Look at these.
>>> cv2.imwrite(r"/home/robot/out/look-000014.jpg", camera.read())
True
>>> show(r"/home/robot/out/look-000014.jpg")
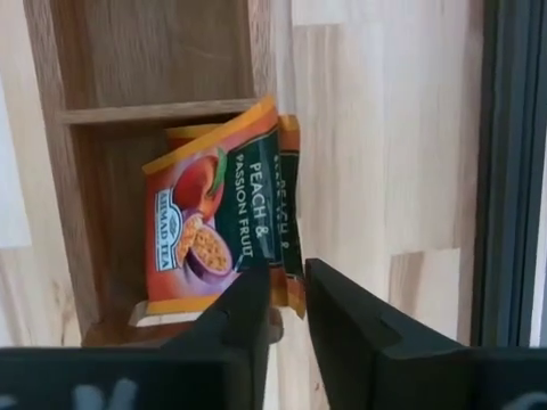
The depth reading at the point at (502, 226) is 0.19 m.
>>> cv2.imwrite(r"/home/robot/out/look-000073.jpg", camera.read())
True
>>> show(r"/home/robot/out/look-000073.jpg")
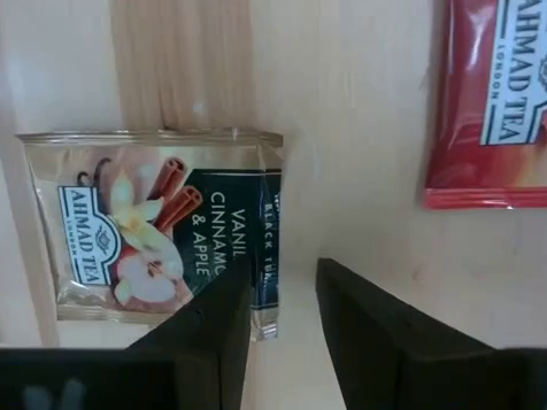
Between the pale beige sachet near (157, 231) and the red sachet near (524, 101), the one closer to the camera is the red sachet.
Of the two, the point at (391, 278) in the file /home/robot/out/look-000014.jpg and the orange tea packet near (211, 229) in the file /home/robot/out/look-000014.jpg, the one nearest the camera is the orange tea packet near (211, 229) in the file /home/robot/out/look-000014.jpg.
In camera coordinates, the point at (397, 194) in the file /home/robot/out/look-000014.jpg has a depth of 0.20 m.
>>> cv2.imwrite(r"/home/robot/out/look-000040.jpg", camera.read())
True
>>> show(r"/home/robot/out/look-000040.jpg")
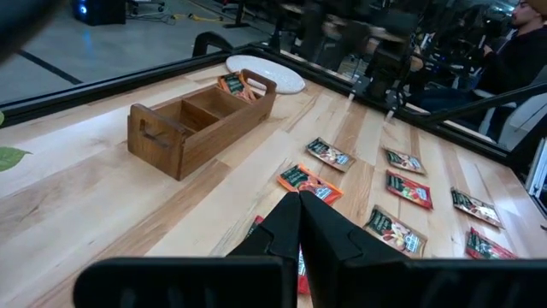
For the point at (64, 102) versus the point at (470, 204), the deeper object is the point at (470, 204).
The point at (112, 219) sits 0.25 m from the camera.
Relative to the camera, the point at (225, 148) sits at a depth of 0.39 m.
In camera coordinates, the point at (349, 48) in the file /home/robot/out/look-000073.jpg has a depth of 0.09 m.
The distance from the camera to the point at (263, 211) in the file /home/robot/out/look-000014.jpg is 0.10 m.
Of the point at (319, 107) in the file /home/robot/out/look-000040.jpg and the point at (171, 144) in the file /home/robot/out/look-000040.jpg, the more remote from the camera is the point at (319, 107) in the file /home/robot/out/look-000040.jpg.
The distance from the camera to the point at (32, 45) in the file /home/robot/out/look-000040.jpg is 2.19 m.
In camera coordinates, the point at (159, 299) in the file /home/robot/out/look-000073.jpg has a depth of 0.12 m.
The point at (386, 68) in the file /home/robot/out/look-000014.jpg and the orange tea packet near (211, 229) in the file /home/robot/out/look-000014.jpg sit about 0.13 m from each other.
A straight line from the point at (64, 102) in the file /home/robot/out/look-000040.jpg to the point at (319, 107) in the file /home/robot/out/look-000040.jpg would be 0.45 m long.
